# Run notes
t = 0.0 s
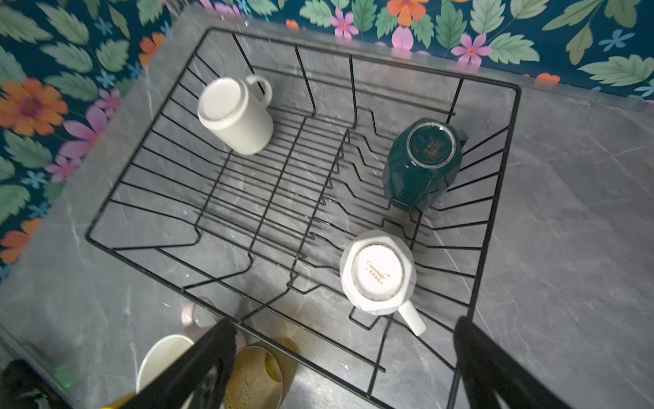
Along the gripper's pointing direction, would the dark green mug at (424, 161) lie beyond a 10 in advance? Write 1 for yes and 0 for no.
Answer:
0
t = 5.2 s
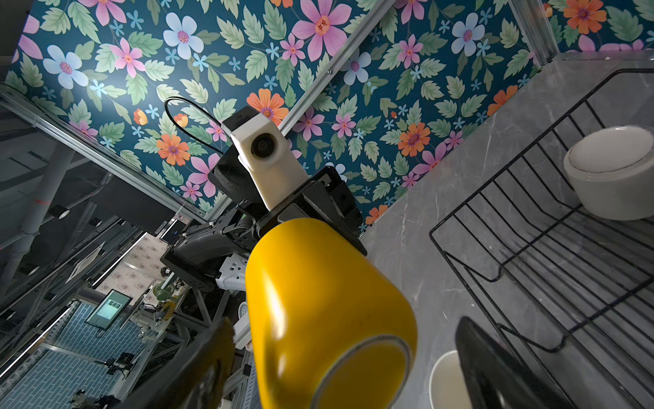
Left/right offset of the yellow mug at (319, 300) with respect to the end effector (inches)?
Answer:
left by 0.3 in
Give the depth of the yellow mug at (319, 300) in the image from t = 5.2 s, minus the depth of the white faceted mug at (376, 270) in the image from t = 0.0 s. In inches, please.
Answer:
-4.2 in
